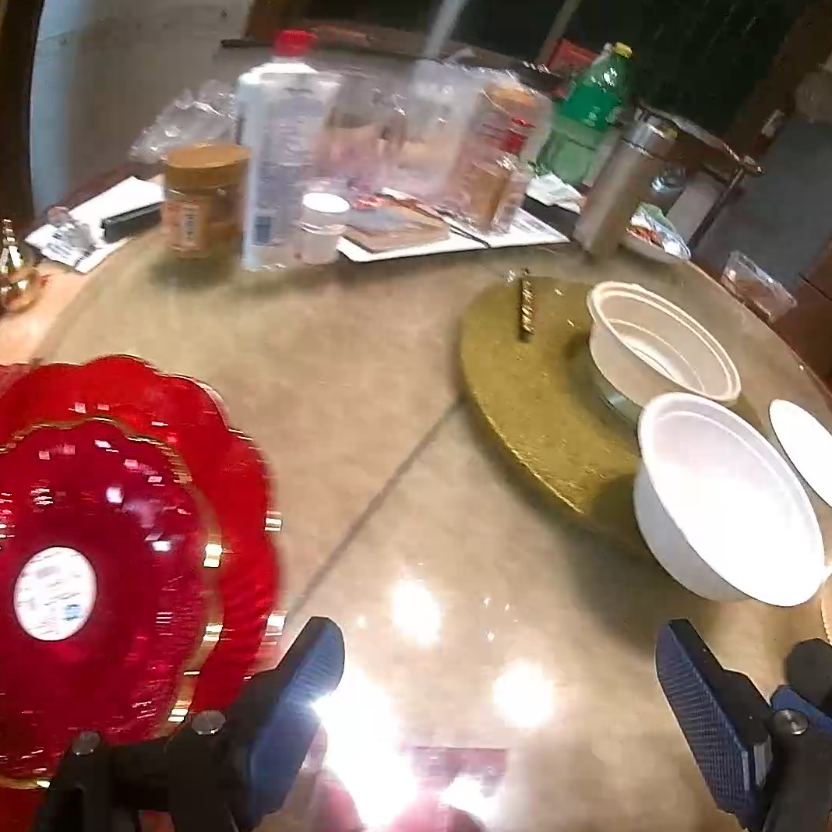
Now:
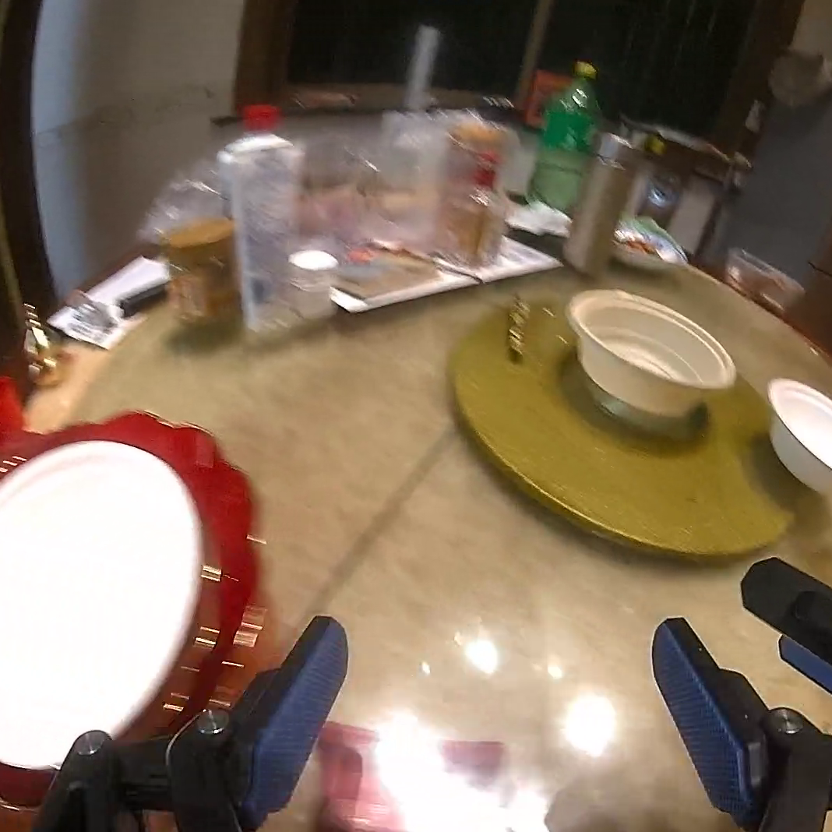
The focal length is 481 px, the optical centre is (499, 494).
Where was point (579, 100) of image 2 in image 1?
[610, 79]
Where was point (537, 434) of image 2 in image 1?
[544, 422]
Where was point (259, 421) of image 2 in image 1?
[248, 373]
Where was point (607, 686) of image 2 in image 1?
[597, 690]
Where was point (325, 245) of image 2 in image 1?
[336, 188]
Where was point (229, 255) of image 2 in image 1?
[235, 186]
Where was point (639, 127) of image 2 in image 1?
[656, 114]
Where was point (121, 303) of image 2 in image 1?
[104, 224]
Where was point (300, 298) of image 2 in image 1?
[305, 242]
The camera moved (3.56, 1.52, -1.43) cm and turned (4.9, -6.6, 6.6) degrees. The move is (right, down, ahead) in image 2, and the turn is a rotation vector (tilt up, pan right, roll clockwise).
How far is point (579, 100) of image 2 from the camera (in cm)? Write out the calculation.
Same point in image 1: (610, 79)
Lens distortion: too large to triangulate
Depth by eye ≈ 65.0 cm
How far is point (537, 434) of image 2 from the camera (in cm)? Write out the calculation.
Same point in image 1: (544, 422)
Lens distortion: small
Corrected for the turn = (544, 422) rotated by (-4.9, 6.6, -6.6) degrees = (594, 455)
Parallax in x = 594 - 537 = 57 px
Pixels from centre = 594 - 499 = 95 px
Depth = (focal length · move right - pixels from centre · move ahead) / parallax = (481 · 3.56 - 95 · (-1.43)) / 57 = (1712.36 - (-135.85)) / 57 = 1848.21 / 57 = 32.4 cm
